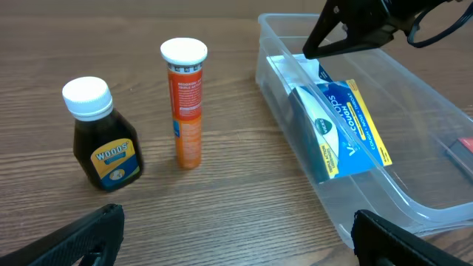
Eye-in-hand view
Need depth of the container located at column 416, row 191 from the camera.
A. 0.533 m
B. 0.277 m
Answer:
B
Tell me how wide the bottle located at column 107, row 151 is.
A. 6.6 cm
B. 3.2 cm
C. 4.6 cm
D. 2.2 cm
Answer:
C
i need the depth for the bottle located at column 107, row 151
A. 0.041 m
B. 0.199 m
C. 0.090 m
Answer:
B
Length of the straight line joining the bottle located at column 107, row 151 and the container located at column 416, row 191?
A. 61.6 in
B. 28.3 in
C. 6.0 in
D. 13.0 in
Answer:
D
